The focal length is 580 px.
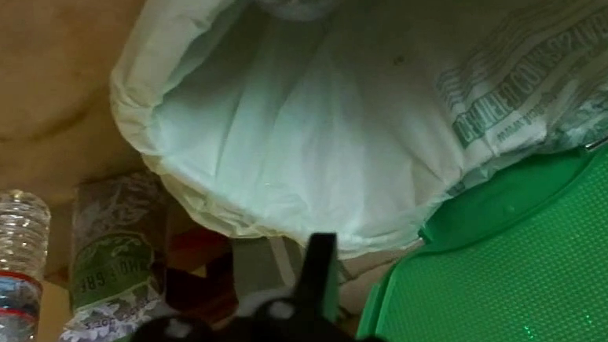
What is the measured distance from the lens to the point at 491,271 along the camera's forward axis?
1.076 ft

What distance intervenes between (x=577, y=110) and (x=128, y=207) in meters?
0.406

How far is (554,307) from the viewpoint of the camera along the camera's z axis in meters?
0.294

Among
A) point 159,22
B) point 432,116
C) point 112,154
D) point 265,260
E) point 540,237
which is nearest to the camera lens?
point 159,22

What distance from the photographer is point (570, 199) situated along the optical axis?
322 mm

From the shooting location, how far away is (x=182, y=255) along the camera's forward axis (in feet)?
2.306

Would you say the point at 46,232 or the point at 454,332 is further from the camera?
the point at 46,232

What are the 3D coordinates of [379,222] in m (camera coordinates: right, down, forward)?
(0.048, 0.032, 0.357)

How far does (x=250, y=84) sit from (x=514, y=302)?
0.200 meters

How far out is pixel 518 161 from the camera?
0.342 m

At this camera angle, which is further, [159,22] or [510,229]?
[510,229]

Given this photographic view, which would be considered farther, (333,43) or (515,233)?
(333,43)

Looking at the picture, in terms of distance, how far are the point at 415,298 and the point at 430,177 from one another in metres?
0.076

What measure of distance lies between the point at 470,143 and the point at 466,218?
0.050m

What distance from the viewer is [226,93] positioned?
34.2cm

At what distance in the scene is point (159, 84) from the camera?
270mm

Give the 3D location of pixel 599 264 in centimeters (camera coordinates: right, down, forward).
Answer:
(16.0, 5.1, 29.3)

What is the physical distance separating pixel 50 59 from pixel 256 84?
0.221 meters

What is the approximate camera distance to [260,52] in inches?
14.33

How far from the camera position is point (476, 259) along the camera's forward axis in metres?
0.339

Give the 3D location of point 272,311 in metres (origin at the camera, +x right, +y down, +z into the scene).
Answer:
(-0.006, 0.028, 0.115)

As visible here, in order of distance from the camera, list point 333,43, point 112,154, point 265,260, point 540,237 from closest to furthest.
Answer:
point 540,237 → point 333,43 → point 265,260 → point 112,154

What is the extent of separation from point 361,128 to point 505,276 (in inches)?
5.15
